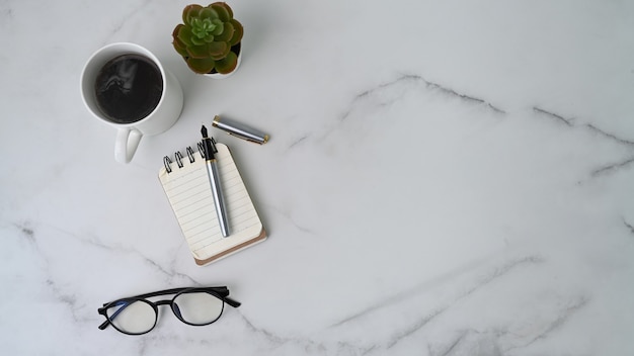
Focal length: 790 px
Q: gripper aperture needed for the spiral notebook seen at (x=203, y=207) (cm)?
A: 7.6 cm
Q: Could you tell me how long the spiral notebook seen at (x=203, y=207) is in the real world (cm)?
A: 11.6 cm
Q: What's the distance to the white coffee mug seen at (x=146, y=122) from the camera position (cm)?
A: 75.3 cm
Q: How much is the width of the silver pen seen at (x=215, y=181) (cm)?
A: 0.9 cm
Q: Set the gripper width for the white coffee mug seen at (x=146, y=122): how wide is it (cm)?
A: 8.1 cm
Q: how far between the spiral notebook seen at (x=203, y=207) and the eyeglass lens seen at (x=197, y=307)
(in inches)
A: 4.0 in
